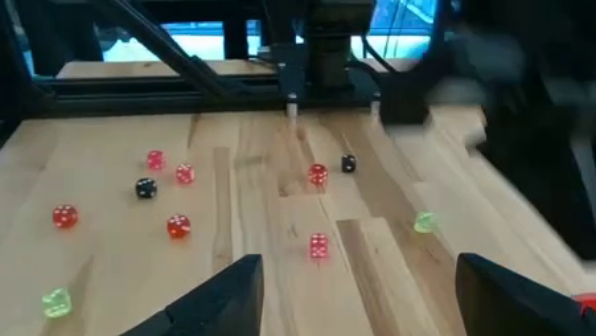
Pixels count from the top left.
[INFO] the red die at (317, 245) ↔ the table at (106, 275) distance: 16 centimeters
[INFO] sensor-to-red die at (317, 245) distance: 33 centimeters
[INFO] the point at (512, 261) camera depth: 33 centimeters
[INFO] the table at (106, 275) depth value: 31 centimeters
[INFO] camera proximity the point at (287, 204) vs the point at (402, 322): The point at (402, 322)
